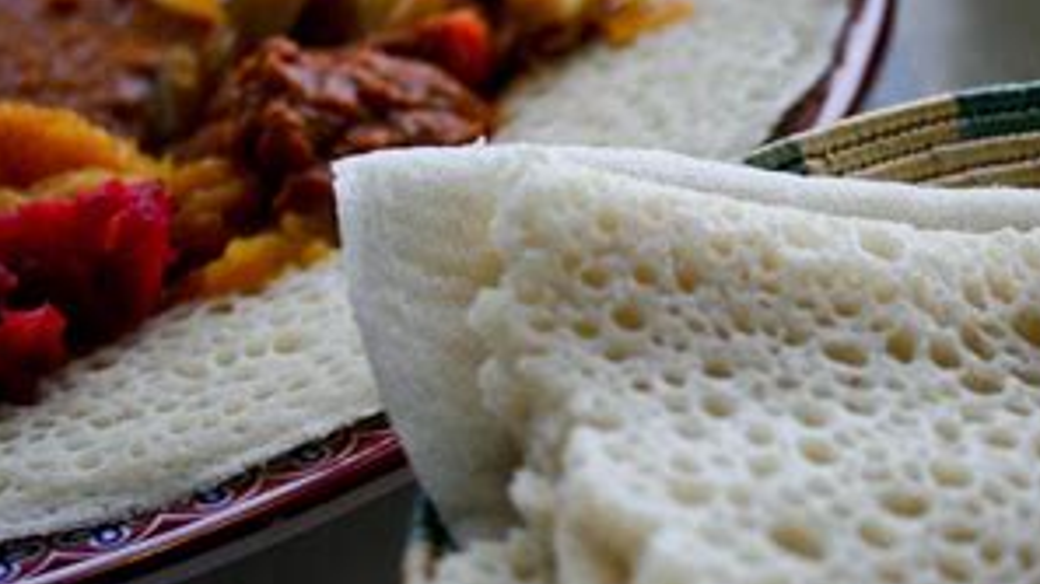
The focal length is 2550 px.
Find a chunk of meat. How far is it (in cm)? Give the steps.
Position in the image: (330, 117)
Endpoints: (183, 148), (484, 103)
Span in the image = sqrt((484 - 183)^2 + (148 - 103)^2) = 304 px
Actual span: about 6.3 cm
Depth = focal length * actual span / span in the image = 2550 * 6.3 / 304 = 52.8 cm
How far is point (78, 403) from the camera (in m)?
0.464
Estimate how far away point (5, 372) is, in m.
0.465
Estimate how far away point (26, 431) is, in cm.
45.9
